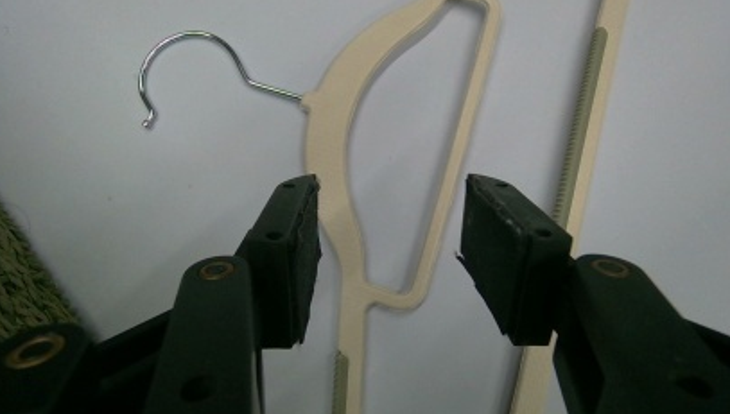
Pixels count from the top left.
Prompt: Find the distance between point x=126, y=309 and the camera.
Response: Approx. 163 millimeters

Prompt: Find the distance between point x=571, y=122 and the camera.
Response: Approx. 183 millimeters

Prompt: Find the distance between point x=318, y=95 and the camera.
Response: Approx. 180 millimeters

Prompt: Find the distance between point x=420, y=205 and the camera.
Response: Approx. 174 millimeters

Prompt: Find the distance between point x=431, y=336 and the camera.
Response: Approx. 166 millimeters

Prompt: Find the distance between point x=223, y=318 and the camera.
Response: Approx. 61 millimeters

